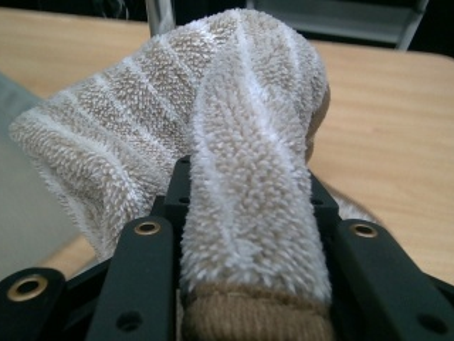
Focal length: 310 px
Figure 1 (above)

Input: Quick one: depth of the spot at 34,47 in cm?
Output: 32.6 centimetres.
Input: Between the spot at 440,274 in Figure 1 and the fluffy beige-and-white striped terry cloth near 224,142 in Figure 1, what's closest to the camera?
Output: The fluffy beige-and-white striped terry cloth near 224,142 in Figure 1.
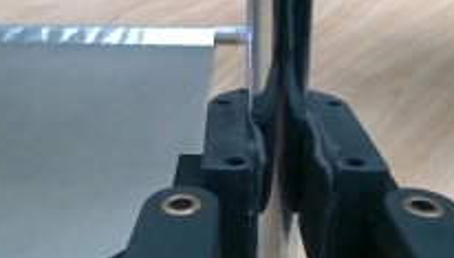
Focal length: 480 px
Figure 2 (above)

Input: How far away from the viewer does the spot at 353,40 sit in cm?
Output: 36.6 centimetres.
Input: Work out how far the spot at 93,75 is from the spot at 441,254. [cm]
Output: 28.6 centimetres.
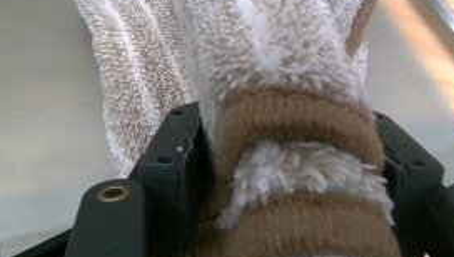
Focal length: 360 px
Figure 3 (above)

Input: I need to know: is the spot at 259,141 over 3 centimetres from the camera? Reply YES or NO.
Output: YES.
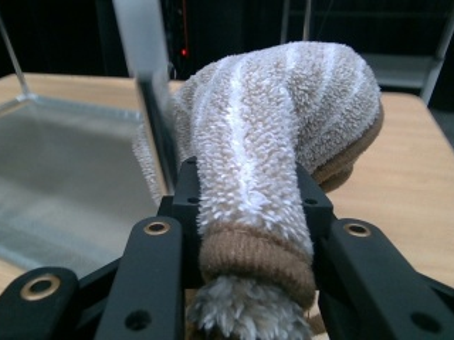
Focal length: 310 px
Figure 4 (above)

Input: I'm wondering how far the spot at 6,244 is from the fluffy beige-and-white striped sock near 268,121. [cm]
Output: 26.9 centimetres.
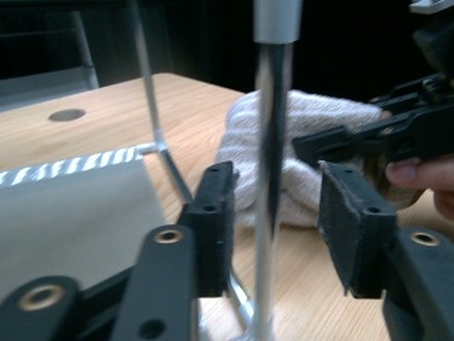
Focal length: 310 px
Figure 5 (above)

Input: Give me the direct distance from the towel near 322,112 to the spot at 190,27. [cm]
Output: 135.0 centimetres.
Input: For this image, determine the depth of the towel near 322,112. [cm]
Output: 21.1 centimetres.
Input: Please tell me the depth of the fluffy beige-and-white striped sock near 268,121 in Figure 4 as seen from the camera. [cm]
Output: 9.0 centimetres.
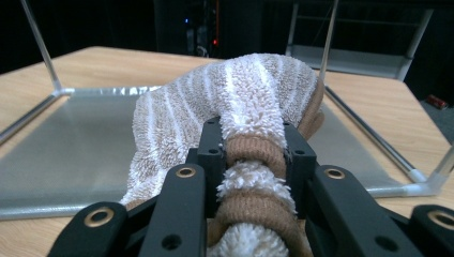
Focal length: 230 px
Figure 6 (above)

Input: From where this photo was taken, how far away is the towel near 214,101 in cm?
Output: 12.0 centimetres.
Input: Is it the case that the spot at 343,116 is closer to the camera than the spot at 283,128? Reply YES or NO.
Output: NO.
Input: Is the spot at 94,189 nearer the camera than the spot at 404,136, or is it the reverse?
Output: The spot at 94,189.
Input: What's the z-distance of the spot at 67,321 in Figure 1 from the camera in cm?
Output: 6.0 centimetres.
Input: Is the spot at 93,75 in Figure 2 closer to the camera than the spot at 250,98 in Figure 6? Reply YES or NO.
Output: NO.
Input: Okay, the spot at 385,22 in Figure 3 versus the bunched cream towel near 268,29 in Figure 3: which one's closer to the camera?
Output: The bunched cream towel near 268,29 in Figure 3.
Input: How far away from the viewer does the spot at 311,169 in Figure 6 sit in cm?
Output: 7.8 centimetres.
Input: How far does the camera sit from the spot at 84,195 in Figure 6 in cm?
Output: 22.4 centimetres.
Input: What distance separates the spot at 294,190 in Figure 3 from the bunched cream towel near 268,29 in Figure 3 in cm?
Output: 4.0 centimetres.
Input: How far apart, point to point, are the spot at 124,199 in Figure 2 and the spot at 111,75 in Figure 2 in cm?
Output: 12.0 centimetres.
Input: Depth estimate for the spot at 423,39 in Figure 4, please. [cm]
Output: 154.4 centimetres.
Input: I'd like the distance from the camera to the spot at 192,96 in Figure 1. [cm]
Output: 11.4 centimetres.
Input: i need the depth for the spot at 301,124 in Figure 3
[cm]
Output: 7.0 centimetres.
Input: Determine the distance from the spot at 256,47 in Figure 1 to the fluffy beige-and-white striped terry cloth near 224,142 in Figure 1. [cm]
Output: 4.3 centimetres.
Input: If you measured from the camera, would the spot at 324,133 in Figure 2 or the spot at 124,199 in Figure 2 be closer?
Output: The spot at 324,133 in Figure 2.
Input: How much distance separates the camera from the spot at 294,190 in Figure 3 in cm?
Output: 6.5 centimetres.
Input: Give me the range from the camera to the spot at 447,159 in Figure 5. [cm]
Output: 18.1 centimetres.
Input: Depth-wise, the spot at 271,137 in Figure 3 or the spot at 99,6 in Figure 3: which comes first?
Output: The spot at 271,137 in Figure 3.
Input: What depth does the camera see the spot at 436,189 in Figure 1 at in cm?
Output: 20.5 centimetres.
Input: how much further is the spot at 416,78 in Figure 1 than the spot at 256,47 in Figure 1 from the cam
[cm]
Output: 21.5 centimetres.
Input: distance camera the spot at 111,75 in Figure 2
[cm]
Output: 31.8 centimetres.
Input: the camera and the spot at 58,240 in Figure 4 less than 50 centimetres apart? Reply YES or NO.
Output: YES.
